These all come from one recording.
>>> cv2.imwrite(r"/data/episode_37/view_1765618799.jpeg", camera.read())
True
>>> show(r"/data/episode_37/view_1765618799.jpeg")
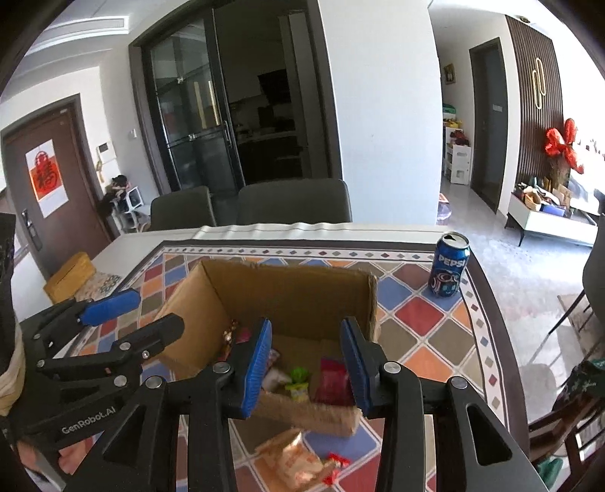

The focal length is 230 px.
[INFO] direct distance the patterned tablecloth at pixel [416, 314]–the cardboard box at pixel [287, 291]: 227 mm
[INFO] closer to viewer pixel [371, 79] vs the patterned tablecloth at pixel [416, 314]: the patterned tablecloth at pixel [416, 314]
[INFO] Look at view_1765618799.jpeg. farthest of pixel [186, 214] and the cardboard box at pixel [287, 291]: pixel [186, 214]
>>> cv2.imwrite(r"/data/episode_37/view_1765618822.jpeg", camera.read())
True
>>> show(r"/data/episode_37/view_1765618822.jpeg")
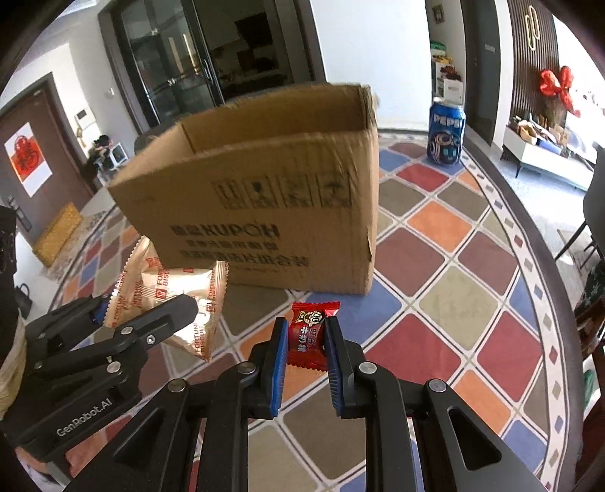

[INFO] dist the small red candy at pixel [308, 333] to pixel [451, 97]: 3621 mm
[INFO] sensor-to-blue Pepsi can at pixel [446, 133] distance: 273 mm
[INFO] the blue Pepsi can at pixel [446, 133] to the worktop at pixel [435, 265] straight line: 229 mm
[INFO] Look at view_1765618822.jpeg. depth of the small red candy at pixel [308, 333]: 107 mm
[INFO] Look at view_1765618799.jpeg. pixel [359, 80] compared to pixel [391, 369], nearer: pixel [391, 369]
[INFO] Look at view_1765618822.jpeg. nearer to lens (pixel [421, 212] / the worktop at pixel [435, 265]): the worktop at pixel [435, 265]
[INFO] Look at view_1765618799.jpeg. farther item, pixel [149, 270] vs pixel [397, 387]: pixel [149, 270]
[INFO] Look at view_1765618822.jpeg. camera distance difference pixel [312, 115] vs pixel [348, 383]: 139 mm
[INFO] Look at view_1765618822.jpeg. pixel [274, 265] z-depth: 192 mm
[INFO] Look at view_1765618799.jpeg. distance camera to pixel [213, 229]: 734 mm
